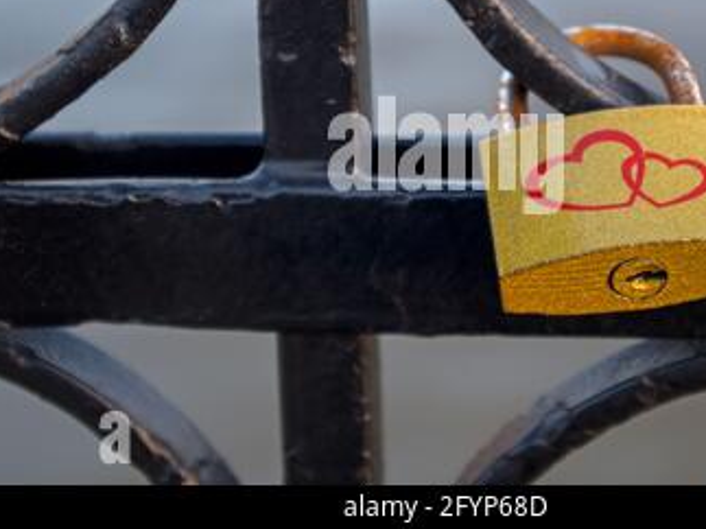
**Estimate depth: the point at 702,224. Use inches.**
Around 12.9 in.

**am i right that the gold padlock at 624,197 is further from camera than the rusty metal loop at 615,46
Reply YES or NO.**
NO.

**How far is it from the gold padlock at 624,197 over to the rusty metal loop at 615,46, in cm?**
Around 7.1 cm.

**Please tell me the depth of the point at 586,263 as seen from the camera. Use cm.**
Around 32.8 cm.

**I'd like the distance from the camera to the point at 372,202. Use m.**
Around 0.356 m.

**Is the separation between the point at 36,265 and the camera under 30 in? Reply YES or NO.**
YES.

